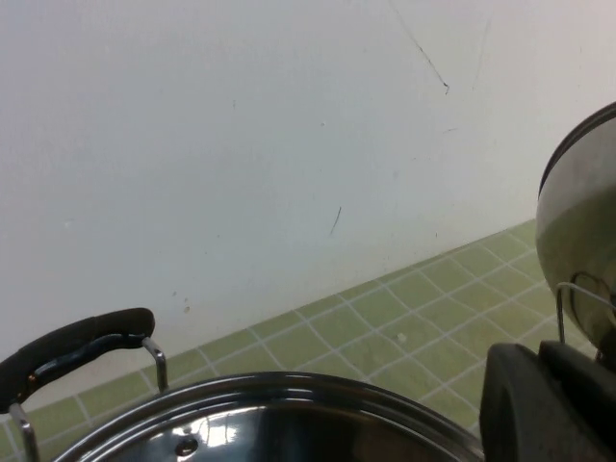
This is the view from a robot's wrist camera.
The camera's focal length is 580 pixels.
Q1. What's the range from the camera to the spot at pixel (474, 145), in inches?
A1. 23.7 inches.

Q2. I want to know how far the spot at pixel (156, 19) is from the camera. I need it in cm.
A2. 36.3 centimeters.

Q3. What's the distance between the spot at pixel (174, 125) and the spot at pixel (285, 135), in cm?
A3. 9.4 centimeters.

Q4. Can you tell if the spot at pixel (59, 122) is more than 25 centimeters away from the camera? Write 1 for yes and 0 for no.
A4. 1

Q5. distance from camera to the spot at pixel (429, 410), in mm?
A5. 289 millimeters.

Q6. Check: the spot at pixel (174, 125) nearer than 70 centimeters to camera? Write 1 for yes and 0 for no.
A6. 1

